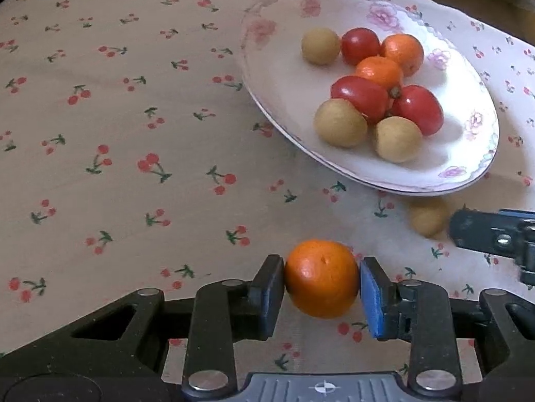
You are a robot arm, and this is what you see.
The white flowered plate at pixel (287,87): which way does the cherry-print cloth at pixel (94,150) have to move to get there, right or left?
right
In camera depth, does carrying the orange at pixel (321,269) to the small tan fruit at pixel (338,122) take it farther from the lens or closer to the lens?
farther
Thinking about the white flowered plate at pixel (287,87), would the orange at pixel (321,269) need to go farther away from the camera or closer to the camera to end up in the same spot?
farther
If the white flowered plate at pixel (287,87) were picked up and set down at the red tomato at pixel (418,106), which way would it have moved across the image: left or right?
right
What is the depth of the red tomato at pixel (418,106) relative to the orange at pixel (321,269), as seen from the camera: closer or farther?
farther
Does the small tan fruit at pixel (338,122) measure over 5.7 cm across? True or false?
false
